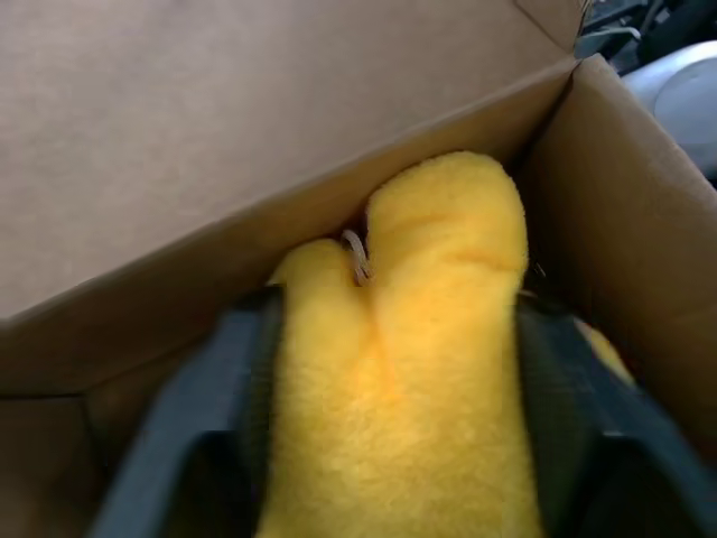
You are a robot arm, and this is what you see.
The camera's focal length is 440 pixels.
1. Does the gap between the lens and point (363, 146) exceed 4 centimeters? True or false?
True
